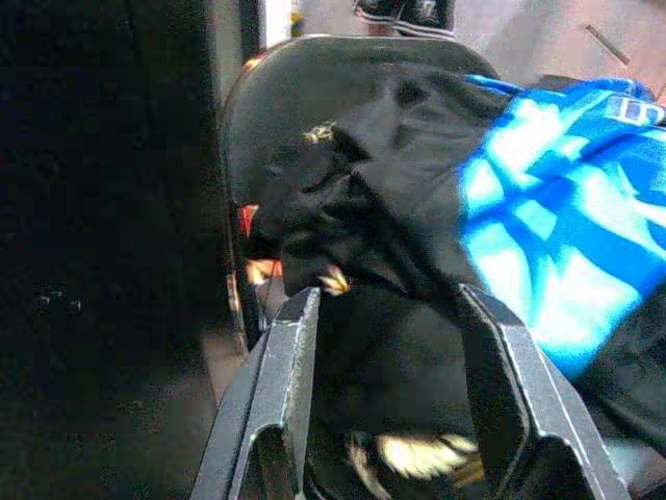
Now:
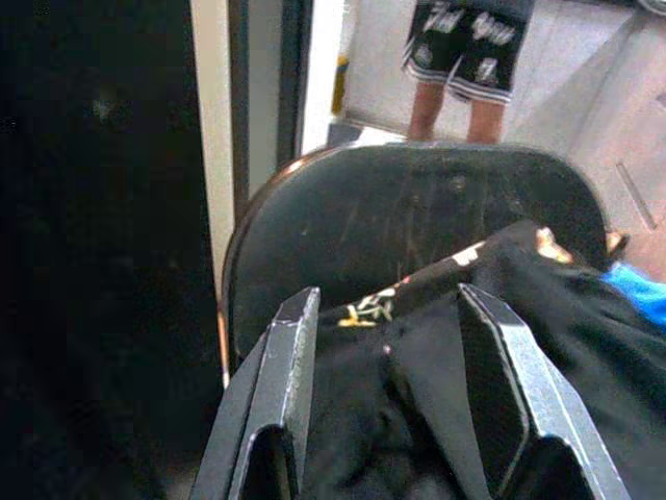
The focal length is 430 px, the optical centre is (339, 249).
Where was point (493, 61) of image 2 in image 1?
[433, 3]
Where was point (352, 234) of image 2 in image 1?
[310, 104]
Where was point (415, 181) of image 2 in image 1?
[356, 64]
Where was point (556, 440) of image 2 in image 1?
on the gripper
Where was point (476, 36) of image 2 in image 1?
out of view
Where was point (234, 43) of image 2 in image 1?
out of view
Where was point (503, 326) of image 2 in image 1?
on the gripper
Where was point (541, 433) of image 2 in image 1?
on the gripper
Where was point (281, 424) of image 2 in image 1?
on the gripper
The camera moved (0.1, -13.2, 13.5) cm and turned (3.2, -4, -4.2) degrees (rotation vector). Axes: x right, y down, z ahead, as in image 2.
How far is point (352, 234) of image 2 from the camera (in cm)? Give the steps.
Match in image 1: (310, 104)
Lens distortion: small
Without the rotation = (310, 104) rotated by (-3.2, 4, 4.2) degrees = (350, 130)
Parallax in y = 130 - 234 = -104 px
Pixels from centre = 130 - 249 = -119 px
Depth = (focal length * move down - pixels from centre * move ahead) / parallax = (430 * (-13.2) - (-119) * 13.5) / (-104) = (-5676 - (-1606.5)) / (-104) = -4069.5 / (-104) = 39.1 cm
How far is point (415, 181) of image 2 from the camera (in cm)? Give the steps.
Match in image 1: (356, 64)
Lens distortion: small
Without the rotation = (356, 64) rotated by (-3.2, 4, 4.2) degrees = (398, 94)
Parallax in y = 94 - 181 = -87 px
Pixels from centre = 94 - 249 = -155 px
Depth = (focal length * move down - pixels from centre * move ahead) / parallax = (430 * (-13.2) - (-155) * 13.5) / (-87) = (-5676 - (-2092.5)) / (-87) = -3583.5 / (-87) = 41.2 cm
